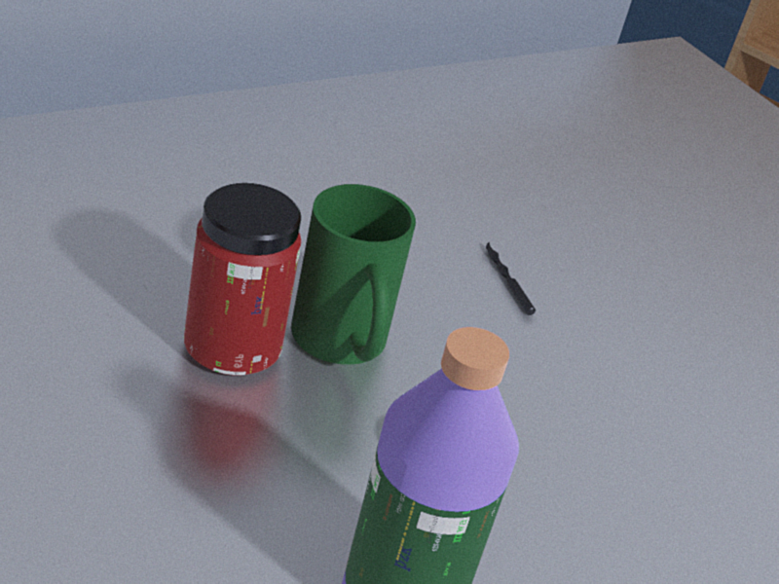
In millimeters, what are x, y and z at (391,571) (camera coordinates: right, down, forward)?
(1, 142, 632)

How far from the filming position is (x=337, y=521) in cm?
72.8

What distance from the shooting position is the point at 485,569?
72.0cm

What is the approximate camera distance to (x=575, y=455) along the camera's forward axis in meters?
0.811

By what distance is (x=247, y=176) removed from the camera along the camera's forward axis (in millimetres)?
994

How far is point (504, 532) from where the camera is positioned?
0.746 metres

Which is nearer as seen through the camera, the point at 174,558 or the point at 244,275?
the point at 174,558

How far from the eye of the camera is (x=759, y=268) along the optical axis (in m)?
1.031

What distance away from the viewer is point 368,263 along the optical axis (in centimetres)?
78.6

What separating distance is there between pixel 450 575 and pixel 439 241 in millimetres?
387

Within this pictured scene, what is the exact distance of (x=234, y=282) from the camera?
75.5 cm

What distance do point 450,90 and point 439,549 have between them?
2.109 feet

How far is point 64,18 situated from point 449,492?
2.179ft

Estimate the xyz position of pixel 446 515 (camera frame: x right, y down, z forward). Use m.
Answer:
(0.027, 0.108, 0.601)

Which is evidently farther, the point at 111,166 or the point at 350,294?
the point at 111,166

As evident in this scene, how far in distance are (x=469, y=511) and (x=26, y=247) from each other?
16.53 inches

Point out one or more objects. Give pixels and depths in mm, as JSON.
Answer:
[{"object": "mug", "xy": [352, 273], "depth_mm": 790}]

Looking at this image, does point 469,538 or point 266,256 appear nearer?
point 469,538
